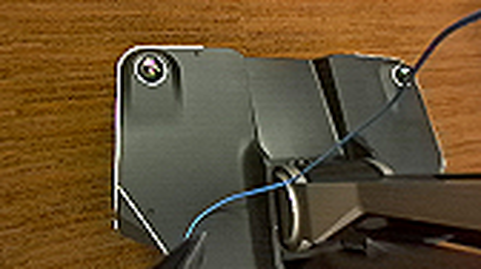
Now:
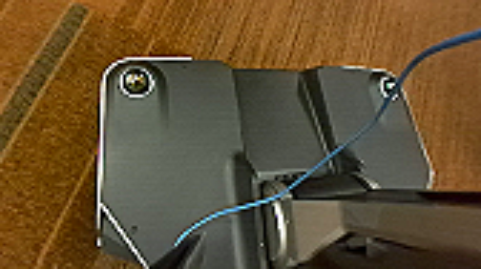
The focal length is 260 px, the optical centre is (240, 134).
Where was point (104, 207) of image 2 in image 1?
[121, 189]
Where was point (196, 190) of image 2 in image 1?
[210, 175]
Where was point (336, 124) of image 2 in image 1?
[347, 112]
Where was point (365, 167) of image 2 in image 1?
[376, 153]
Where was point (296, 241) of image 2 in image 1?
[310, 223]
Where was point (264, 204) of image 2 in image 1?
[279, 187]
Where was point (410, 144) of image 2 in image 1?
[422, 131]
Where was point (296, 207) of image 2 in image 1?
[311, 190]
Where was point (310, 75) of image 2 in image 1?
[321, 64]
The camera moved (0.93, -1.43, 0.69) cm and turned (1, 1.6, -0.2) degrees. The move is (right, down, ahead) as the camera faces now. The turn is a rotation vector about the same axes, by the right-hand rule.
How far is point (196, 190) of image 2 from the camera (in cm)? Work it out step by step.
Same point in image 1: (210, 175)
Lens distortion: small
Without the rotation = (210, 175) rotated by (-1, -1.6, 0.2) degrees = (202, 180)
Disparity in y = 180 - 190 = -10 px
Pixels from centre = 180 - 134 = 46 px
Depth = (focal length · move down - pixels from centre · move ahead) / disparity = (260 · (-1.43) - 46 · 0.69) / (-10) = (-371.8 - 31.74) / (-10) = -403.54 / (-10) = 40.4 cm
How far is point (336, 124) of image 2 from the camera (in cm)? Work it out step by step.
Same point in image 1: (347, 112)
Lens distortion: small
Without the rotation = (347, 112) rotated by (-1, -1.6, 0.2) degrees = (339, 117)
Disparity in y = 117 - 124 = -7 px, too small to triangulate
Estimated depth ≈ 52.7 cm
